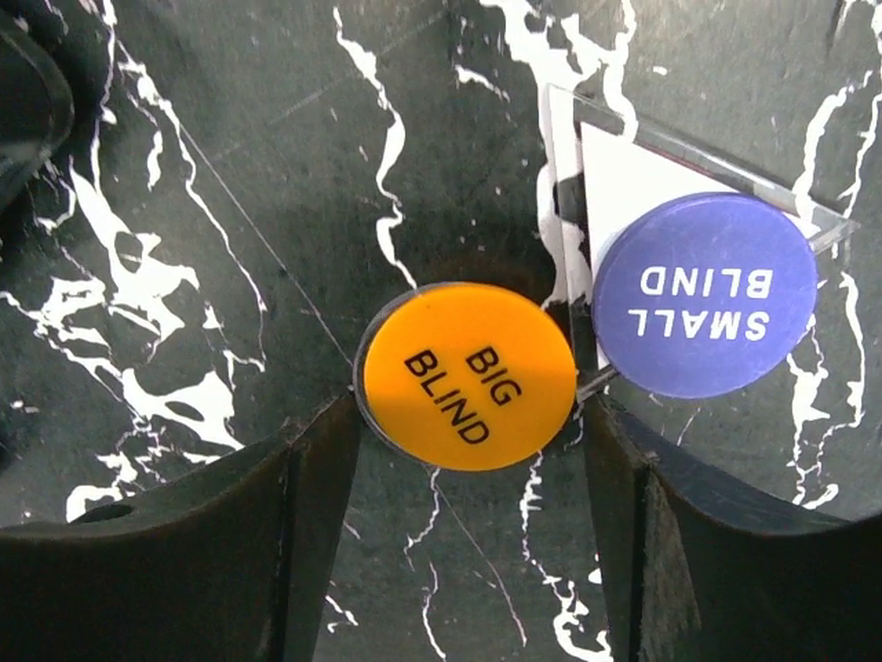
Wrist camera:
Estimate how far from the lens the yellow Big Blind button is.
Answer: ~0.134 m.
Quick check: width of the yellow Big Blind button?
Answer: ~0.048 m.
